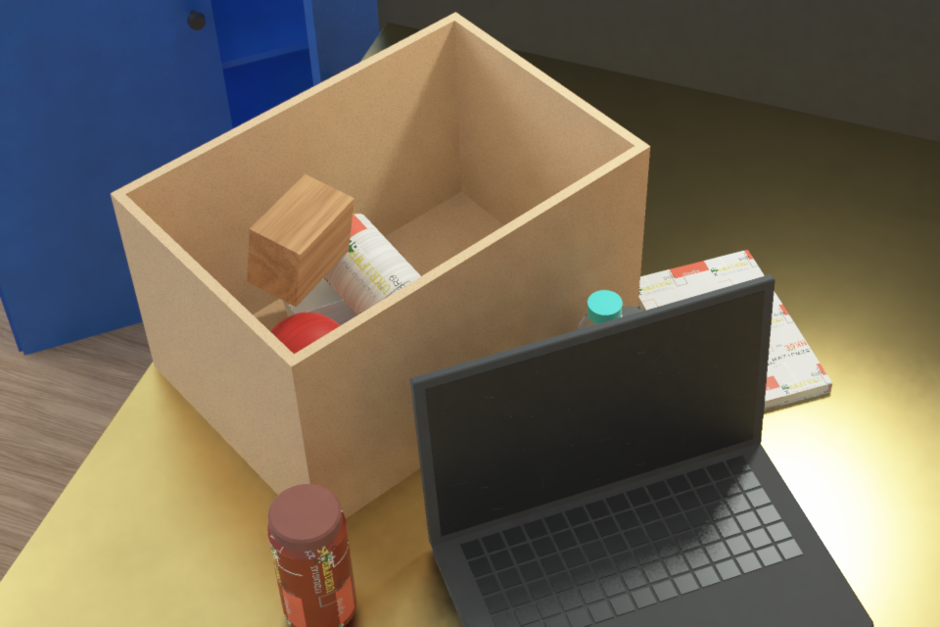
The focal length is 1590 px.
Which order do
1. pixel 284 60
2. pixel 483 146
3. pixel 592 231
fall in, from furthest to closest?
pixel 284 60 → pixel 483 146 → pixel 592 231

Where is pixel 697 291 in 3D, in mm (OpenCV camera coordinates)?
(219, -21, 1532)

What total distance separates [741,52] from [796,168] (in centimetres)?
14.3

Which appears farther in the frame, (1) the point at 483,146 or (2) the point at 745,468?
(1) the point at 483,146

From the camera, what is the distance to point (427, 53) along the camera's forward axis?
1.496 meters

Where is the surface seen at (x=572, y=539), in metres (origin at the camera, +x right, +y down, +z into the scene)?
(0.086, 0.190, 1.338)

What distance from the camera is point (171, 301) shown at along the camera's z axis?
135.5cm

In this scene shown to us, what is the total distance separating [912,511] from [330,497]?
19.97 inches

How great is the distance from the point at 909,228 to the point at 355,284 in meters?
0.579

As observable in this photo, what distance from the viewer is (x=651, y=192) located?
1649mm

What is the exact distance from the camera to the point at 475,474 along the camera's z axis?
1.301m

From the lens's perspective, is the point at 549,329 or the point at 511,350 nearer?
the point at 511,350

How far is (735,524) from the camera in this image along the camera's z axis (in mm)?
1344

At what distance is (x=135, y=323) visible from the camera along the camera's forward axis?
107.80 inches

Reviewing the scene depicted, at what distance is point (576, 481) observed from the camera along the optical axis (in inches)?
53.16

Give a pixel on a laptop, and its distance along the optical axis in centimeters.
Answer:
[623,479], 137.0 centimeters

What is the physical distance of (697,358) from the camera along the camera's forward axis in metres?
1.308

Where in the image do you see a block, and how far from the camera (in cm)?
[300,239], 133.1 cm

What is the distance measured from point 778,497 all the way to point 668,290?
10.17 inches
